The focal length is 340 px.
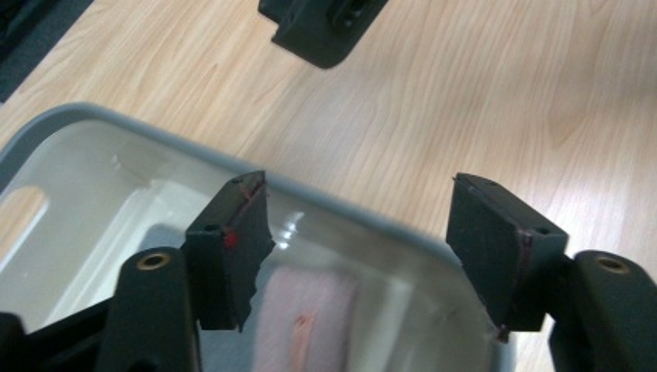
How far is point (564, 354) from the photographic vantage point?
6.5 centimetres

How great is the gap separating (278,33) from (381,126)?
0.155m

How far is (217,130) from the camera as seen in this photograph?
278 millimetres

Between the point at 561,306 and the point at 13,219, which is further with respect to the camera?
the point at 13,219

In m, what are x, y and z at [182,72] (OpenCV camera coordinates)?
(-0.135, -0.106, 0.309)

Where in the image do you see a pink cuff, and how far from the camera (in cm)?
[306, 318], 16.9 cm

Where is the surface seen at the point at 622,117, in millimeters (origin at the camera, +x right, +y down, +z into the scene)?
(204, -48, 232)

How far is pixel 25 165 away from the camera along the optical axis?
0.192 m

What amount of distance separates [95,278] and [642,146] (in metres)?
0.389

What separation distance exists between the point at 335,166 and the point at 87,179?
0.170 meters

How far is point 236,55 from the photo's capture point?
12.08 inches

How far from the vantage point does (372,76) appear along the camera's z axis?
27.5 centimetres

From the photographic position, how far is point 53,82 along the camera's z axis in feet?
1.083

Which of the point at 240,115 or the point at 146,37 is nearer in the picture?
the point at 240,115

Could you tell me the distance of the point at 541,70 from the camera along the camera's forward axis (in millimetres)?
254

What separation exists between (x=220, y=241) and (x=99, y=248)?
0.765 ft

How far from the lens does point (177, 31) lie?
1.086 feet

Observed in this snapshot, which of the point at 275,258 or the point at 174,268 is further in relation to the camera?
the point at 275,258
